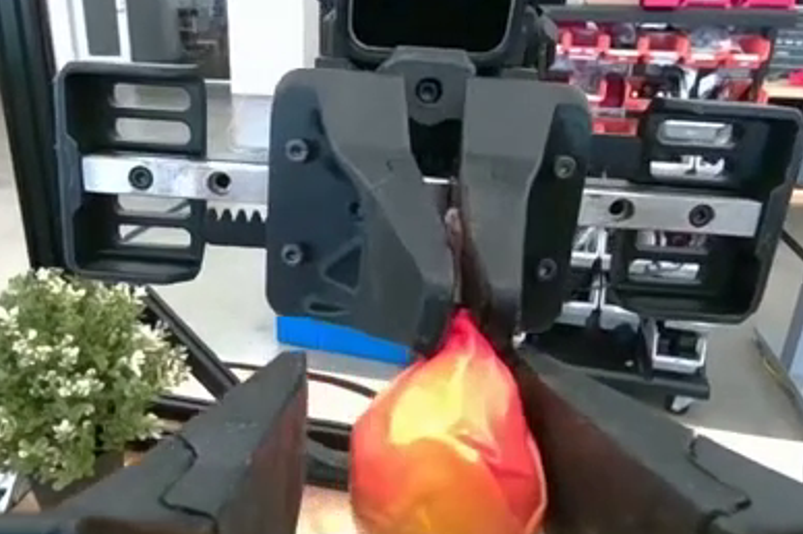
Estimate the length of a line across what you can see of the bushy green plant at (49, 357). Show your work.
Actual size ~ 15.1 cm
Edge pixels: (47, 483), (52, 272)
Size in the image = sqrt((52 - 47)**2 + (483 - 272)**2) = 211 px
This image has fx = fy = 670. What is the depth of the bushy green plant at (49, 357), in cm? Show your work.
Distance from the camera = focal length * actual size / size in the image = 670 * 15.1 / 211 = 47.9 cm
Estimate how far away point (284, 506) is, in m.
0.084
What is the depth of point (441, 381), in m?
0.091
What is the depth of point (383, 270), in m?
0.121
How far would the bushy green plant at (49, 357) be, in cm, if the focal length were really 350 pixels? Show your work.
Distance from the camera = focal length * actual size / size in the image = 350 * 15.1 / 211 = 25.0 cm
